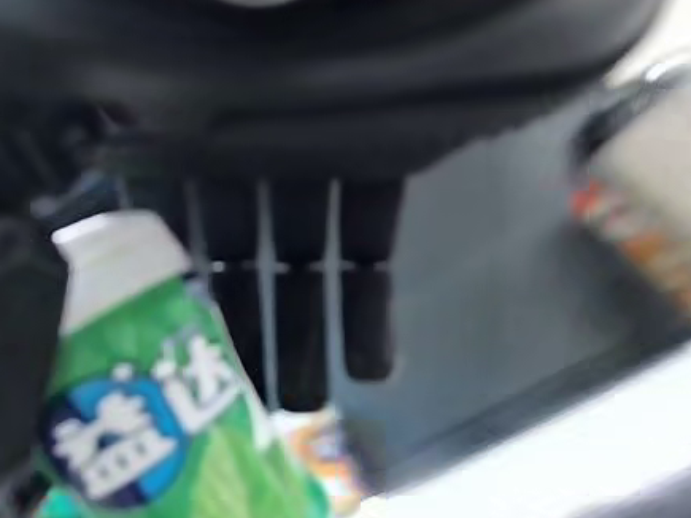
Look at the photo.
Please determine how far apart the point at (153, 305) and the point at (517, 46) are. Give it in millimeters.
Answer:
Around 59 mm
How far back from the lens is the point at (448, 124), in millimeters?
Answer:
Around 65 mm
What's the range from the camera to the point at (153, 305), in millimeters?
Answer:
Around 72 mm
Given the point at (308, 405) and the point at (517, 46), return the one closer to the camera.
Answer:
The point at (517, 46)
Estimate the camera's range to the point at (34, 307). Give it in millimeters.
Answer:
Around 63 mm
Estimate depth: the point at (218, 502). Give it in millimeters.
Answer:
Around 76 mm
